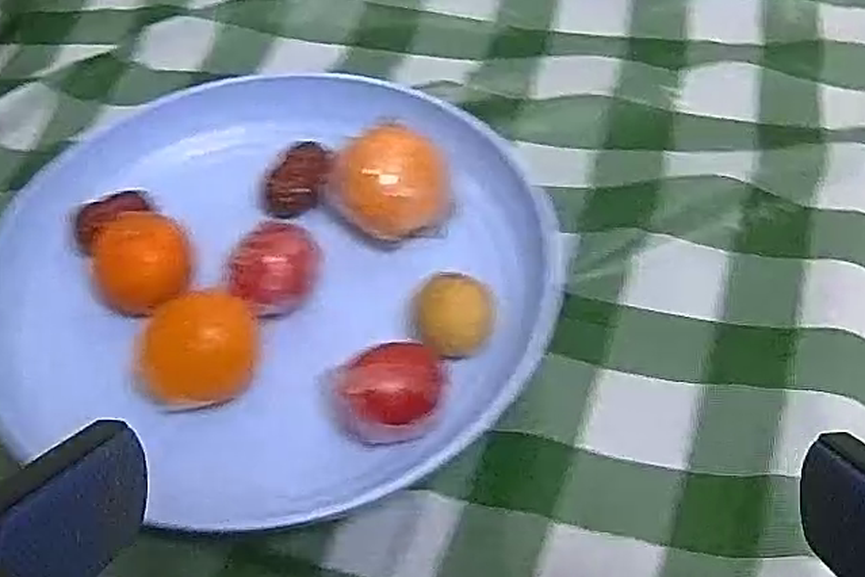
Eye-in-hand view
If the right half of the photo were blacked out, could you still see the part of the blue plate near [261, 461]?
yes
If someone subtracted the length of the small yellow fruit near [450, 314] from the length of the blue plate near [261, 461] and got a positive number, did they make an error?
no
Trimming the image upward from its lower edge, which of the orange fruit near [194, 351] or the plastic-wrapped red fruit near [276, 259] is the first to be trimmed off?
the orange fruit
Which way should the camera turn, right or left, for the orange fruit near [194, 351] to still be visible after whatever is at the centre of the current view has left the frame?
left
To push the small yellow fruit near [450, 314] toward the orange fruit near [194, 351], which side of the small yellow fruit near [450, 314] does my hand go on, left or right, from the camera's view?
right
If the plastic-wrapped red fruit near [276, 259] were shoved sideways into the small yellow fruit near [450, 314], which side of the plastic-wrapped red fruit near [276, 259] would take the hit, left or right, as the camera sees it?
right
